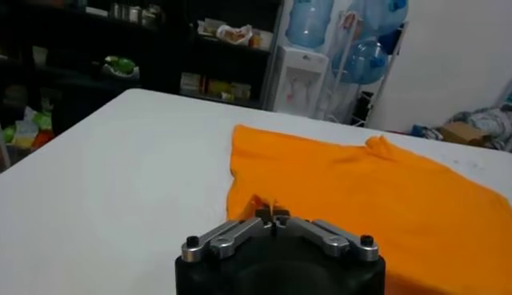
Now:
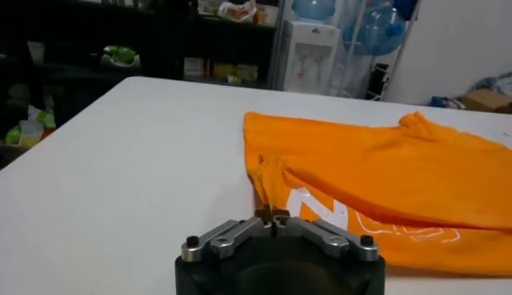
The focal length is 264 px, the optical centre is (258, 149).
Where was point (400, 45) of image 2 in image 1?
[383, 76]
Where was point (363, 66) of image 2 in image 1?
[350, 93]
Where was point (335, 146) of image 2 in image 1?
[305, 160]
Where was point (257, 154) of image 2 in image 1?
[238, 162]
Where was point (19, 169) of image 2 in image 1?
[40, 159]
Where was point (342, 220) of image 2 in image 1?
hidden
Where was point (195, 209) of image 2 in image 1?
[182, 200]
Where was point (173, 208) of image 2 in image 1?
[165, 198]
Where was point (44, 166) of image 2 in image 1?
[60, 159]
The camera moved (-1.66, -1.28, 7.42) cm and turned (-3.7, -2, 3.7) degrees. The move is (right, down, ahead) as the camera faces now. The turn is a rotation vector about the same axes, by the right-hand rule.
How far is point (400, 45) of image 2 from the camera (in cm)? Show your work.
Same point in image 1: (383, 76)
Lens distortion: small
With the camera's turn undone = (383, 76) rotated by (3.7, 2, -3.7) degrees = (392, 47)
Disparity in x = 392 - 400 = -8 px, too small to triangulate
Depth by eye ≈ 163.1 cm
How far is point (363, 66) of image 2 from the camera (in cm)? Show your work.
Same point in image 1: (350, 93)
Lens distortion: small
With the camera's turn undone = (350, 93) rotated by (3.7, 2, -3.7) degrees = (358, 68)
Disparity in x = 358 - 363 = -5 px, too small to triangulate
Depth by eye ≈ 204.0 cm
